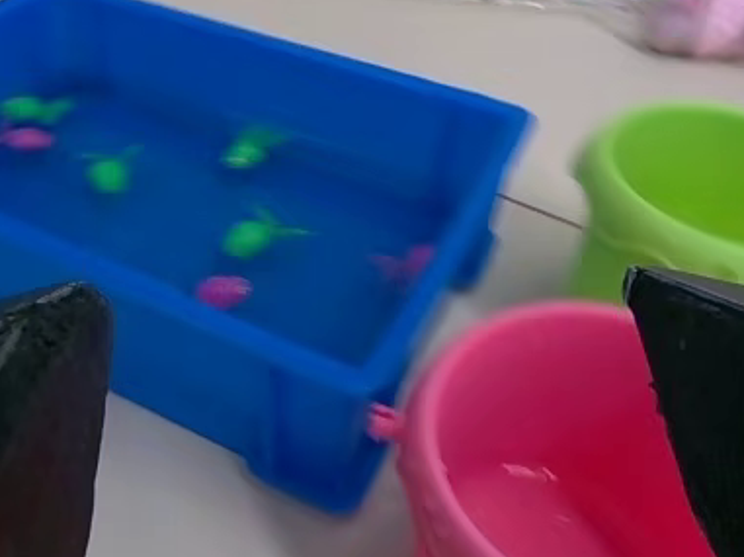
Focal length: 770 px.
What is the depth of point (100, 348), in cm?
9.6
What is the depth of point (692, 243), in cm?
26.0
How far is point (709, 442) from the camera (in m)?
0.08
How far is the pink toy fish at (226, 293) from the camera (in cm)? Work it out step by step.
Actual size ≈ 2.3 cm
Edges: (196, 293), (250, 293)
Apparent size = 250 − 196 = 54 px
Distance = focal length × actual size ÷ apparent size = 770 × 2.3 ÷ 54 = 32.8 cm
